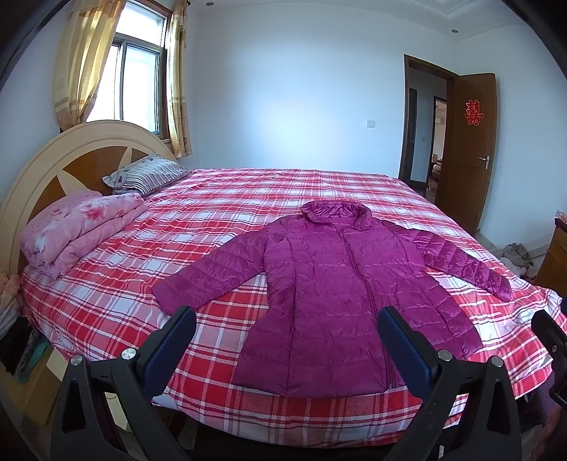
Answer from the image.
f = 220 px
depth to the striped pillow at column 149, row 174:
1.08 metres
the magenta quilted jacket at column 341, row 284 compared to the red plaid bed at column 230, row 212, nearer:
The magenta quilted jacket
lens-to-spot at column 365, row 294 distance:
0.40 metres
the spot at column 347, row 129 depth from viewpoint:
2.18 metres
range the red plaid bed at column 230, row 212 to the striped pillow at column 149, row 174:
0.74 metres
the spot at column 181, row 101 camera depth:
1.53 metres
